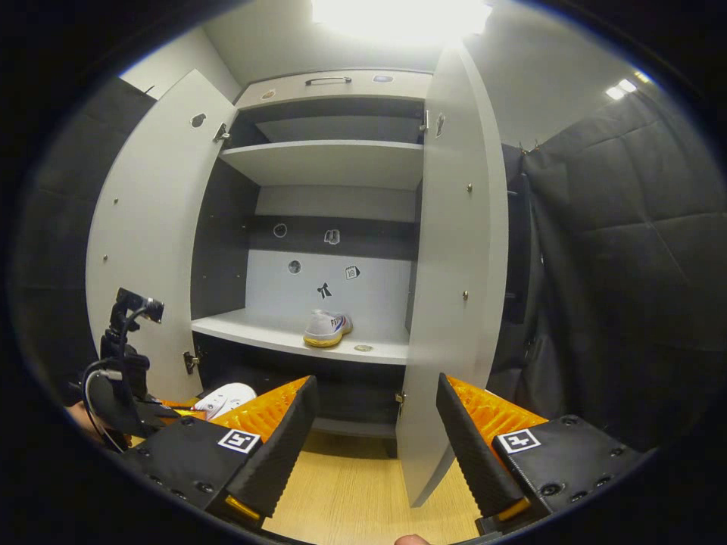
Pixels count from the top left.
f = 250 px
Input: Which one is farther, camera-wise: the shelf seen at (272, 329) or pixel (294, 264)?
Output: Pixel (294, 264) is deeper.
Input: What's the length of the vector from pixel (263, 215) to the shelf seen at (272, 329)? Roughly is fine.
Output: My estimate is 0.41 meters.
Input: pixel (260, 281) further than 0.3 meters from cam
Output: yes
Input: what depth is pixel (375, 106) at
Roughly is fine.
Output: Roughly 0.45 meters.
Input: How far is pixel (414, 168) from where the picture was taken? Roughly is fine.
Output: About 0.52 meters.
